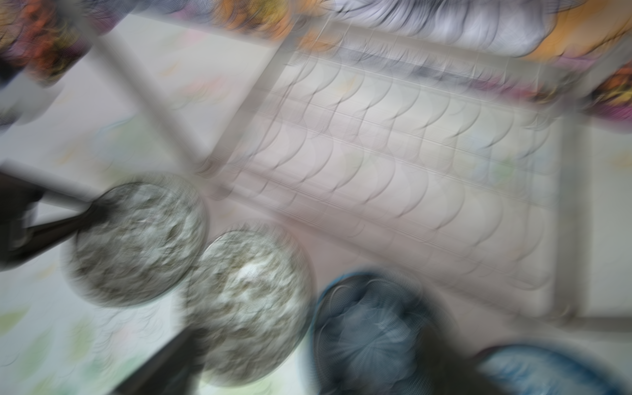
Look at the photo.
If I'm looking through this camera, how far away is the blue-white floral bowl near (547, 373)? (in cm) The blue-white floral bowl near (547, 373) sits 17.4 centimeters from the camera.
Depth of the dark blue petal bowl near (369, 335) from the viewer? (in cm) Measured from the camera, the dark blue petal bowl near (369, 335) is 21.5 centimeters away.
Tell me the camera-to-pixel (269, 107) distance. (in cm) Pixel (269, 107) has a depth from the camera of 36.0 centimeters.
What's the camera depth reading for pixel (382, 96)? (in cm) Pixel (382, 96) is at a depth of 35.0 centimeters.
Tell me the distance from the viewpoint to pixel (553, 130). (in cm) The z-distance from the camera to pixel (553, 130) is 30.7 centimeters.
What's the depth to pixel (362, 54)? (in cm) In camera coordinates, pixel (362, 54) has a depth of 35.4 centimeters.
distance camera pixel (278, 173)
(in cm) In camera coordinates, pixel (278, 173) has a depth of 31.4 centimeters.
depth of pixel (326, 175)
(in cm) Pixel (326, 175) appears at a camera distance of 30.7 centimeters.
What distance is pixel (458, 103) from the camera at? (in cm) Along the camera's viewing axis, pixel (458, 103) is 33.3 centimeters out.
